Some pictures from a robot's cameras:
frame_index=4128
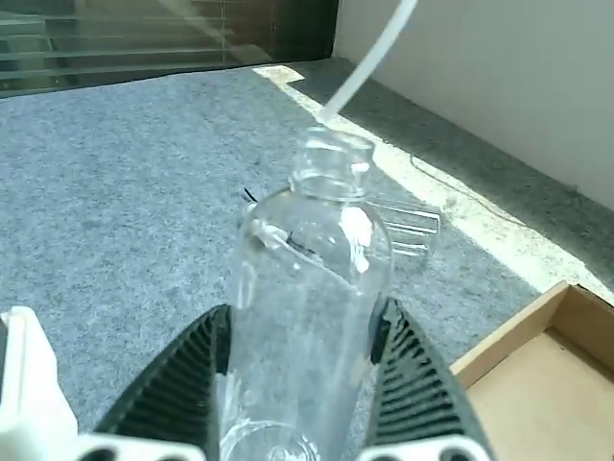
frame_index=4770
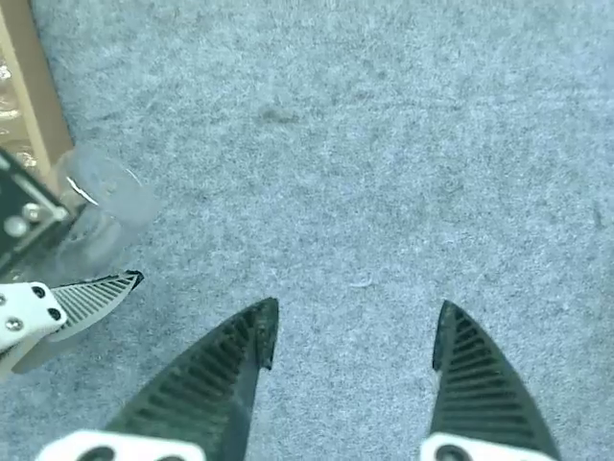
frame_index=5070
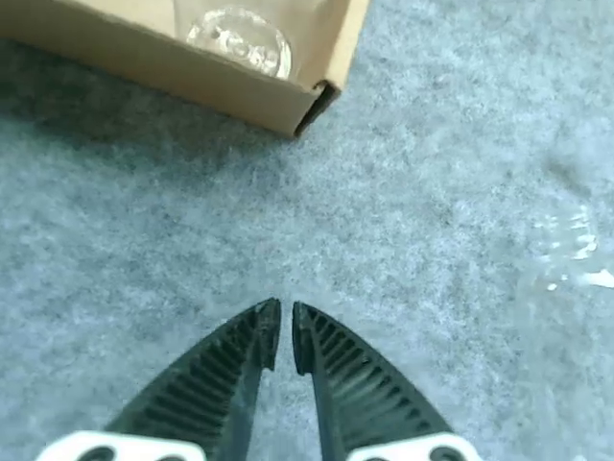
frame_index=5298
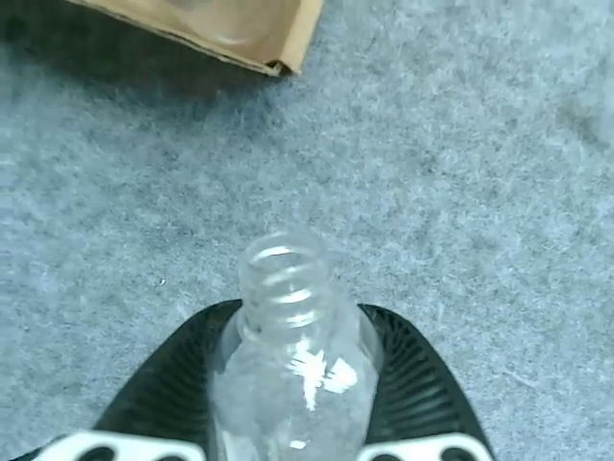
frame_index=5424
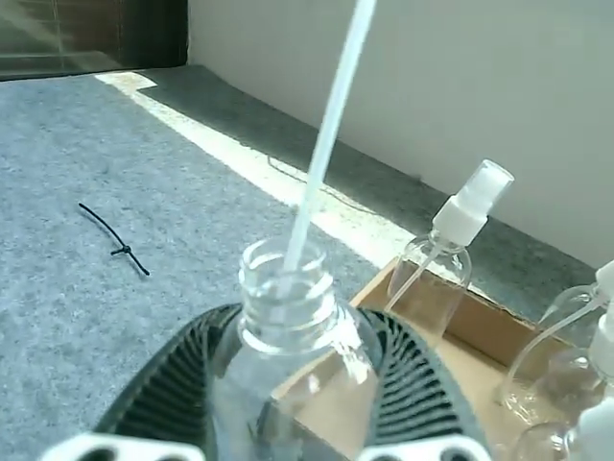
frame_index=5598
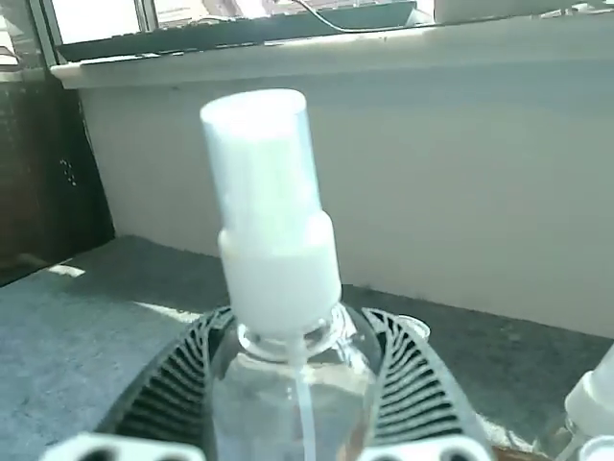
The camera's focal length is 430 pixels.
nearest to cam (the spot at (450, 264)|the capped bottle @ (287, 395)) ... The capped bottle @ (287, 395).
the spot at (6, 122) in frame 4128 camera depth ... 468 mm.
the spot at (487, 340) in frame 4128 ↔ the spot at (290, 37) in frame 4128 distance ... 604 mm.
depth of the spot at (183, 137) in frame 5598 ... 551 mm.
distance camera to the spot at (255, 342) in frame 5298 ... 109 mm.
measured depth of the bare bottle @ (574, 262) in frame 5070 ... 178 mm.
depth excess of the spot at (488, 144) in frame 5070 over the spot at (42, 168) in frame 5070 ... 46 mm.
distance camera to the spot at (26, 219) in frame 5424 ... 345 mm.
